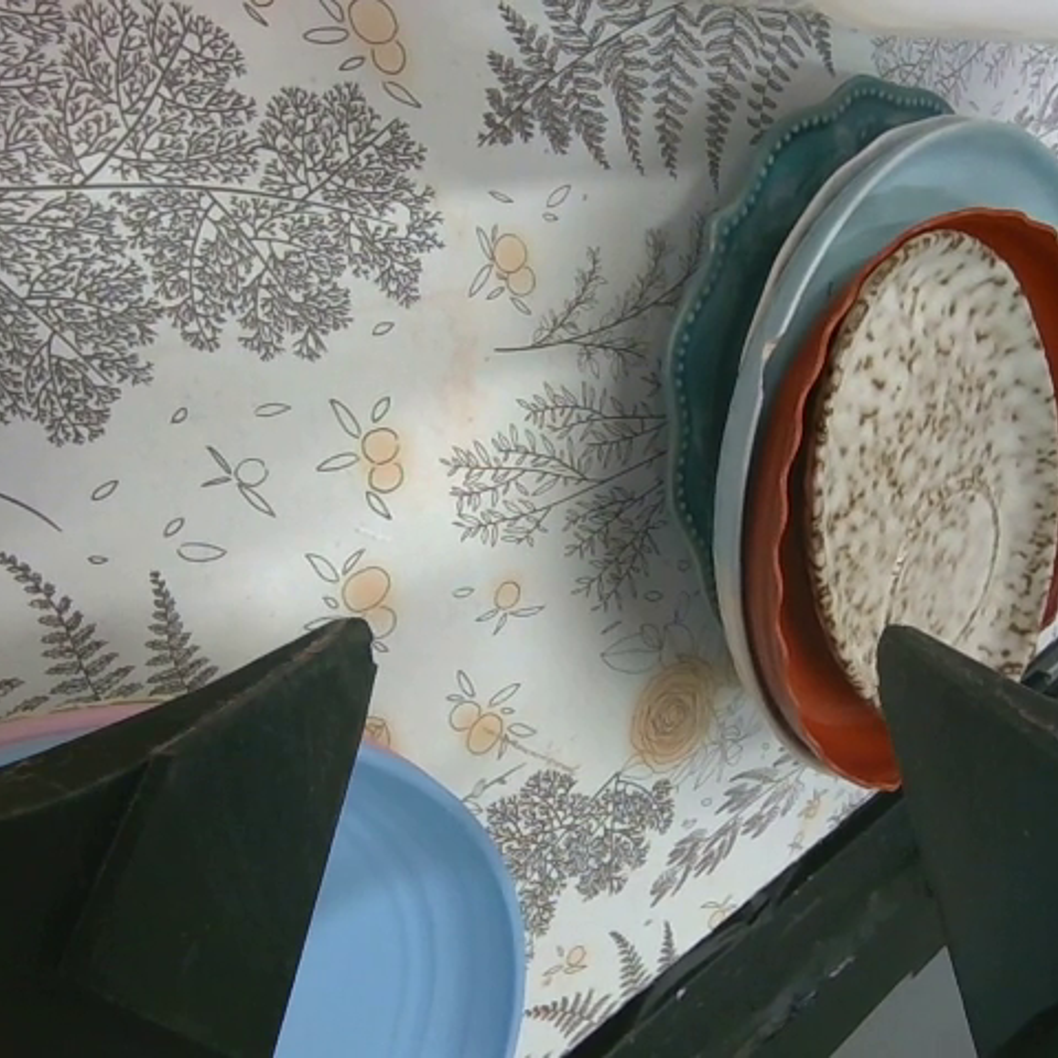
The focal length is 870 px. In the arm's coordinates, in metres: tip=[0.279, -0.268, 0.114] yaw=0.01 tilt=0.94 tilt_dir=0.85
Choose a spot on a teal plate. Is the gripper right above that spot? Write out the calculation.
Teal plate: pixel (803, 153)
Going straight down, the gripper lands at: (374, 544)
Offset right in the image ≈ 0.124 m
Offset up in the image ≈ 0.103 m
Image right, in the arm's axes = (cos(yaw), sin(yaw)) = (cos(0.01), sin(0.01)) = (1.000, 0.010)
Image up, in the arm's axes = (-sin(yaw), cos(yaw)) = (-0.010, 1.000)
Move = offset right × image right + offset up × image up = 0.124 × (1.000, 0.010) + 0.103 × (-0.010, 1.000) = (0.123, 0.104) m
Goal = tip + move = (0.279, -0.268) + (0.123, 0.104) = (0.402, -0.164) m
Length of the move = √(0.123² + 0.104²) = 0.161 m
Lined up (within 0.02 m)? 0.161 ≥ 0.02, so no
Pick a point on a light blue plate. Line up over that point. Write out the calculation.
Light blue plate: pixel (415, 946)
Going straight down, the gripper lands at: (374, 544)
Offset right in the image ≈ -0.010 m (measured parallel to the ground, though from here the point appears right of the landing spot)
Offset up in the image ≈ -0.096 m
Image right, in the arm's axes = (cos(yaw), sin(yaw)) = (cos(0.01), sin(0.01)) = (1.000, 0.010)
Image up, in the arm's axes = (-sin(yaw), cos(yaw)) = (-0.010, 1.000)
Move = offset right × image right + offset up × image up = -0.010 × (1.000, 0.010) + (-0.096) × (-0.010, 1.000) = (-0.009, -0.096) m
Goal = tip + move = (0.279, -0.268) + (-0.009, -0.096) = (0.270, -0.364) m
Length of the move = √((-0.009)² + (-0.096)²) = 0.096 m
Lined up to begin with (within 0.02 m)? 0.096 ≥ 0.02, so no
